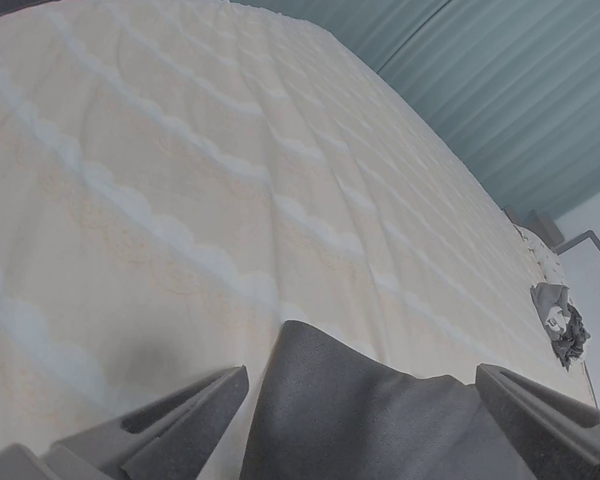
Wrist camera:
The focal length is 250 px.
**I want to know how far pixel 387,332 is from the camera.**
Seen from the camera, pixel 387,332 lies at a depth of 17.2 cm.

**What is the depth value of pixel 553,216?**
From where the picture was taken, pixel 553,216 is about 127.9 cm away.

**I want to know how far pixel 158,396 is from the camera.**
Seen from the camera, pixel 158,396 lies at a depth of 8.6 cm.

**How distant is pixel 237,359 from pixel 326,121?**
From pixel 326,121 to pixel 237,359 it is 30.4 cm.

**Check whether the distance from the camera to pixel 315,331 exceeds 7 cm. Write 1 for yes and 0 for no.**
1

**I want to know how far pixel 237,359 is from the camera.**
Pixel 237,359 is at a depth of 11.2 cm.

